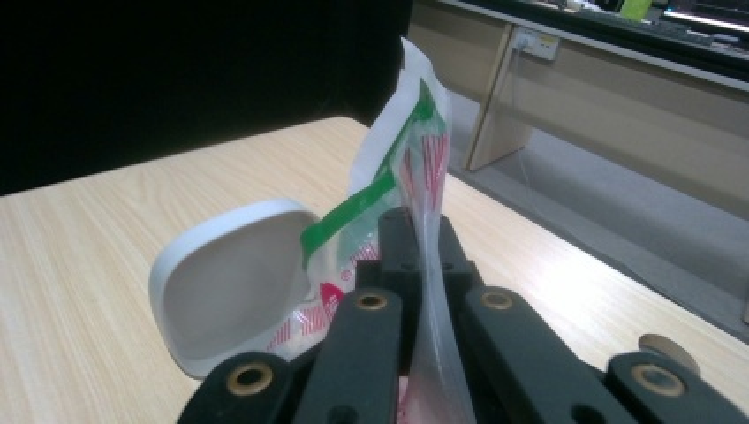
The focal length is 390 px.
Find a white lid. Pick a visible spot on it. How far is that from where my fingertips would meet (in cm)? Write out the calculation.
Where the fingertips would meet: pixel (404, 234), depth ≈ 11.2 cm
White lid: pixel (230, 285), depth ≈ 15.6 cm
Ahead = object depth - fingertip depth = 15.6 - 11.2 = 4.4 cm
Right of the fingertips ≈ -6.7 cm
Down from the fingertips ≈ 2.3 cm
Total distance = √(ahead² + right² + down²) = √(4.4² + (-6.7)² + 2.3²) = 8.3 cm
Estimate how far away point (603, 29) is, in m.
1.06
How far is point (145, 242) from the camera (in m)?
0.37
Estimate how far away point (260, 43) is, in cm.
86.7
